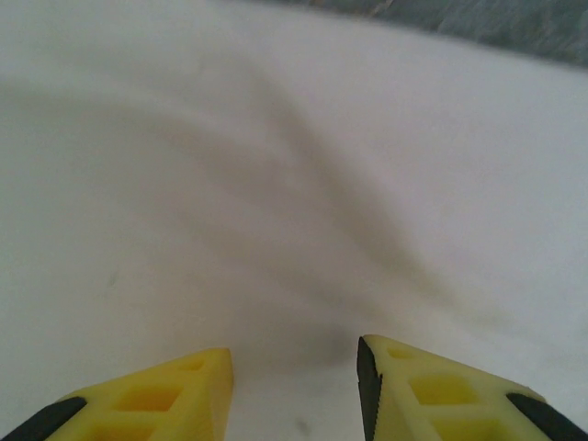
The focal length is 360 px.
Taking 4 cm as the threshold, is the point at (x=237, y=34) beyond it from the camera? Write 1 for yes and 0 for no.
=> 1
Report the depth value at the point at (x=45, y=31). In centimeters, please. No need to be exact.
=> Roughly 9 cm.
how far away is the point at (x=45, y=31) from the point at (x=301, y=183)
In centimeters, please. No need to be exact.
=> Roughly 7 cm.
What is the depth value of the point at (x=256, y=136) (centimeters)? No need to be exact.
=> Roughly 10 cm.
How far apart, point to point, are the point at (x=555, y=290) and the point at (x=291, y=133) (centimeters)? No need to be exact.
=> Roughly 10 cm.
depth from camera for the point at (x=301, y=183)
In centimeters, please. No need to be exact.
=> Roughly 10 cm.
